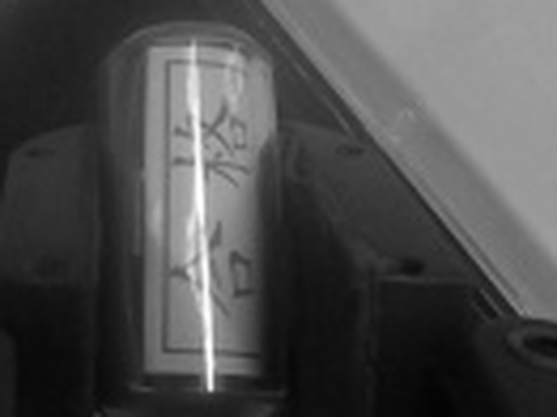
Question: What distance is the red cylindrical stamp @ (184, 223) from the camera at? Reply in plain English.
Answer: That's 9.1cm.

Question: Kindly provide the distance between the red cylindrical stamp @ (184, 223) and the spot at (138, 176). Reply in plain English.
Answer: It's about 0.7cm.

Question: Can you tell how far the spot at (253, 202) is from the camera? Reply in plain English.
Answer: The depth is 9.5cm.

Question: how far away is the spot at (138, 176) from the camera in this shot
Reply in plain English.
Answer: Roughly 9.3cm from the viewpoint.

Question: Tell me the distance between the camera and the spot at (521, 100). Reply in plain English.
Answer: 18.1cm.

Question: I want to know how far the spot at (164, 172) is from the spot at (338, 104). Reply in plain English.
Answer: The distance is about 6.5cm.

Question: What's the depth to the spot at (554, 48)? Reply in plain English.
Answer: I'd estimate 18.6cm.

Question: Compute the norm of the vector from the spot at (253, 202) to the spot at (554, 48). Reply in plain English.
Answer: They're about 11.0cm apart.

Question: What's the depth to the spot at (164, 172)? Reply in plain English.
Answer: 9.3cm from the camera.

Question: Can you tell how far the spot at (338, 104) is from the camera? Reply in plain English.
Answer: It's about 15.3cm away.

